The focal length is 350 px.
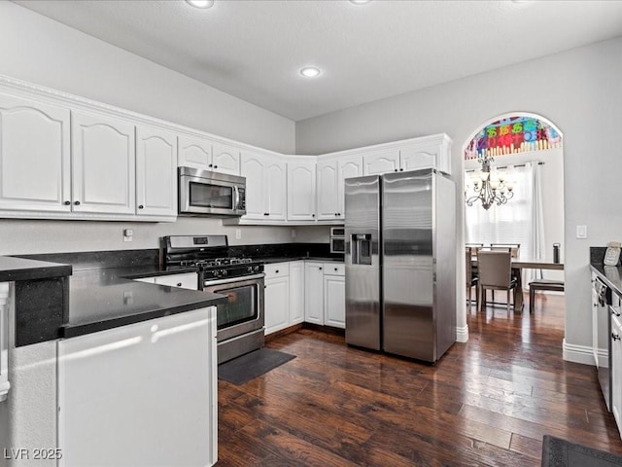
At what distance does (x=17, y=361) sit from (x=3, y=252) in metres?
1.90

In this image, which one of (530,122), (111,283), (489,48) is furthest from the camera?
(530,122)

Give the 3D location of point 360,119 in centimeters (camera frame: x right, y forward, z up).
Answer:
(65, 464, 152)

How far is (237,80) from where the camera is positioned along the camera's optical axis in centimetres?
387

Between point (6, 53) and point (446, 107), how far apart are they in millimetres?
4031

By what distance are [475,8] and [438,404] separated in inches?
115

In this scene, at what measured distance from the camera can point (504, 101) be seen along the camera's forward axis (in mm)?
3613

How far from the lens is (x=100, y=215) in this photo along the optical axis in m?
2.75

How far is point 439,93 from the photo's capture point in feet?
13.2

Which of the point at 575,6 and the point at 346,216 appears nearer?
the point at 575,6

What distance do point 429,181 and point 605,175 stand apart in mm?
1552

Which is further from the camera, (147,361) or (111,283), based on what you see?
(111,283)

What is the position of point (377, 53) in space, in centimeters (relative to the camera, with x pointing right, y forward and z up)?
(63, 328, 170)

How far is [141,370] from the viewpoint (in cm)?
140

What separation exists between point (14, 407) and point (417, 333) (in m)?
2.98

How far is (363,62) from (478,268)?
3421 mm

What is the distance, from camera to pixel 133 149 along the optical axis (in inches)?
117

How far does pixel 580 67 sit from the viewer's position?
3.23 metres

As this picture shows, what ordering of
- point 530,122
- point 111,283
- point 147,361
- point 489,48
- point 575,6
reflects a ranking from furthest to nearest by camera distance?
point 530,122
point 489,48
point 575,6
point 111,283
point 147,361

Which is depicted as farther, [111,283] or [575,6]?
[575,6]

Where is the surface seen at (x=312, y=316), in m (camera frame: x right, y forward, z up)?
(0.02, 4.37, -1.04)

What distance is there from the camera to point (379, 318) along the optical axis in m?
3.56

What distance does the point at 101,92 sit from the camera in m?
3.05
